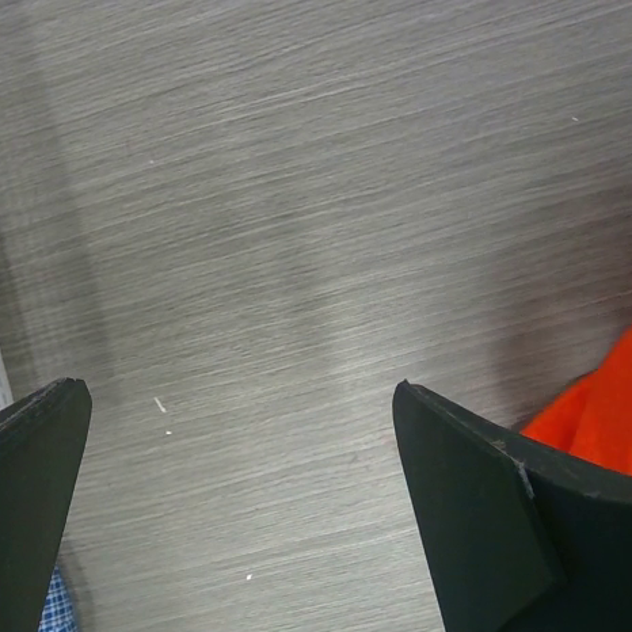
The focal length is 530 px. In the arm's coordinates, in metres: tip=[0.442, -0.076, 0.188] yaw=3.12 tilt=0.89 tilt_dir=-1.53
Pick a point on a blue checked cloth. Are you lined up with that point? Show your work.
Blue checked cloth: pixel (58, 609)
Going straight down, the gripper lands at: (262, 360)
Error right in the image ≈ -0.117 m
Error up in the image ≈ -0.145 m
Image right, in the arm's axes = (cos(yaw), sin(yaw)) = (cos(3.12), sin(3.12)) = (-1.000, 0.022)
Image up, in the arm's axes = (-sin(yaw), cos(yaw)) = (-0.022, -1.000)
Move = error right × image right + error up × image up = -0.117 × (-1.000, 0.022) + (-0.145) × (-0.022, -1.000) = (0.120, 0.142) m
Goal = tip + move = (0.442, -0.076) + (0.120, 0.142) = (0.562, 0.066) m
Distance to move = √(0.120² + 0.142²) = 0.186 m
Lined up (within 0.02 m)? 0.186 ≥ 0.02, so no
